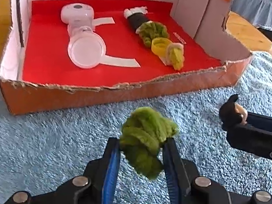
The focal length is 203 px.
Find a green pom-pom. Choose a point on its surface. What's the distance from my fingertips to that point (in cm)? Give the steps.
Where the fingertips would meet: at (140, 145), depth ≈ 13.1 cm
Green pom-pom: at (146, 137), depth ≈ 11.0 cm
Forward = object depth - fingertip depth = 11.0 - 13.1 = -2.1 cm
Right of the fingertips ≈ 0.3 cm
Down from the fingertips ≈ -1.0 cm
Distance = √(forward² + right² + down²) = √((-2.1)² + 0.3² + (-1.0)²) = 2.3 cm
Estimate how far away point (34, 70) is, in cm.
19.9
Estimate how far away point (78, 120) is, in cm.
17.5
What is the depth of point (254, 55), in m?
0.36
